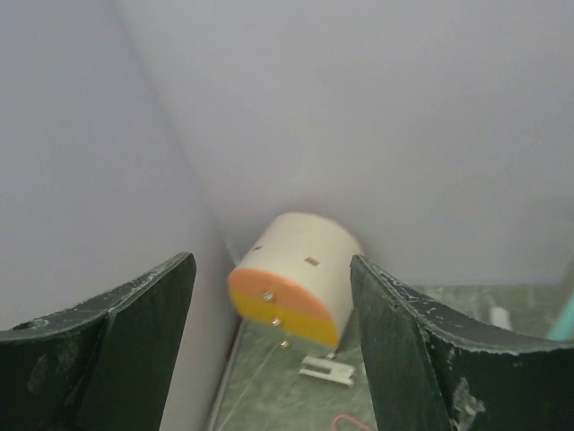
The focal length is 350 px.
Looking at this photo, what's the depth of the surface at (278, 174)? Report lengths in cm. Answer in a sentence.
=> I'd estimate 68.6 centimetres.
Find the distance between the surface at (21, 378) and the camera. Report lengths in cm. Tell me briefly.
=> 5.9 centimetres.
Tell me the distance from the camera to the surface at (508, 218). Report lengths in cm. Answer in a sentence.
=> The depth is 65.6 centimetres.
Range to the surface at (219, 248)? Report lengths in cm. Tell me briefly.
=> Roughly 79.2 centimetres.
